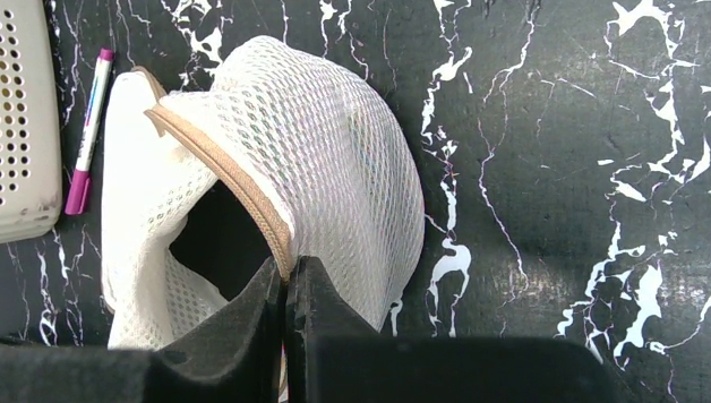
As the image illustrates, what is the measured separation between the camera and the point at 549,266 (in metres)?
0.245

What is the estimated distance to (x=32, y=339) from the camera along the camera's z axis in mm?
454

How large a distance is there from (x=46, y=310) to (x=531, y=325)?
424 mm

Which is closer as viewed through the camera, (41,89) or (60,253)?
(41,89)

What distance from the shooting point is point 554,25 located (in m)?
0.234

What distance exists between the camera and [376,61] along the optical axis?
0.896 ft

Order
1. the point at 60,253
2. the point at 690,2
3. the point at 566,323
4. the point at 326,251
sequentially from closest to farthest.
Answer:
the point at 326,251 → the point at 690,2 → the point at 566,323 → the point at 60,253

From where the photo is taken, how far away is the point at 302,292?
0.111m

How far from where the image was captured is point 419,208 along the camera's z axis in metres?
0.253

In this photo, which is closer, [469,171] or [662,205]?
[662,205]

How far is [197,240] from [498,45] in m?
0.217

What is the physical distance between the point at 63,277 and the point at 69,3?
0.235m

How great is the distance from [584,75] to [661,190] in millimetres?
61

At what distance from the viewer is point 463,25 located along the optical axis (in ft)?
0.825

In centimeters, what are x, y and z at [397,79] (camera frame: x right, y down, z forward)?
(2.2, -6.5, 26.9)

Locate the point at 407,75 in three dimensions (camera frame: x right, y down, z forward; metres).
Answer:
(0.027, -0.067, 0.266)

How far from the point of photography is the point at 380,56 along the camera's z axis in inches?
10.69

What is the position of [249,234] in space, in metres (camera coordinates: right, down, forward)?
(-0.069, 0.022, 0.314)

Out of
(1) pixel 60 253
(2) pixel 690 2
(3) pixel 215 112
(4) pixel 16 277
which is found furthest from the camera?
(4) pixel 16 277

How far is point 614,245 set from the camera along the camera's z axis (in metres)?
0.232

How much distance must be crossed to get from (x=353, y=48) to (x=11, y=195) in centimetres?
28.8

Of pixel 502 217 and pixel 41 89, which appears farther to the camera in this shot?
pixel 41 89

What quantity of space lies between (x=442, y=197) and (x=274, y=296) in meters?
0.164
